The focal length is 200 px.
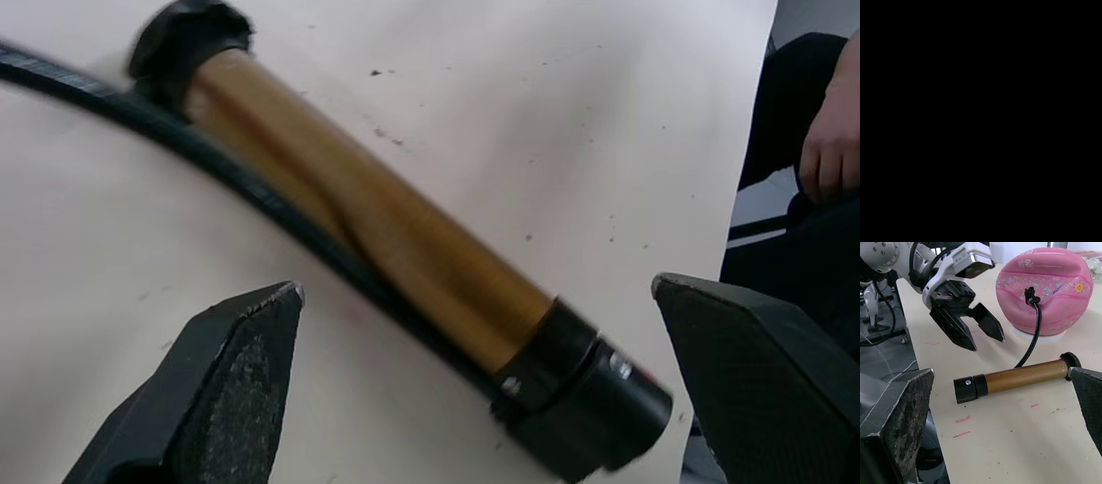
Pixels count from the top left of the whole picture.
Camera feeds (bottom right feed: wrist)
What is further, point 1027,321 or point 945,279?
point 1027,321

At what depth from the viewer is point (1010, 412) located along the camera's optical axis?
0.276 metres

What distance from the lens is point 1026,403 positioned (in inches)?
11.23

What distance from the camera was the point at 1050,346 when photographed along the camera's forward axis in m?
0.378

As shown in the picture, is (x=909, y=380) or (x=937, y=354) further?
(x=937, y=354)

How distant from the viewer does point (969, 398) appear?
0.890 ft

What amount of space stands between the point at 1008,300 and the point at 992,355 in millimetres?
111

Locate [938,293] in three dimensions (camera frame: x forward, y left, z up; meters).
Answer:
(0.268, 0.057, 0.095)

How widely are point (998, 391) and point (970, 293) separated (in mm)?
148

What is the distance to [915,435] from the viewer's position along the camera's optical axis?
76 mm

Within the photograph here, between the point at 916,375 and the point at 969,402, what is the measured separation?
21.5 cm

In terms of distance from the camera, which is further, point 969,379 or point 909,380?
point 969,379

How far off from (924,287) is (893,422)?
0.864 ft

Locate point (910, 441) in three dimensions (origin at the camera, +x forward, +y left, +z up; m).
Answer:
(0.071, 0.026, -0.028)

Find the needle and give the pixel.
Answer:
[1028,295]

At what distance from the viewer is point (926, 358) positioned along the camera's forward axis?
0.374 m

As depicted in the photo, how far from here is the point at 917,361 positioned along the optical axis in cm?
37.0

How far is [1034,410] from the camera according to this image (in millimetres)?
275
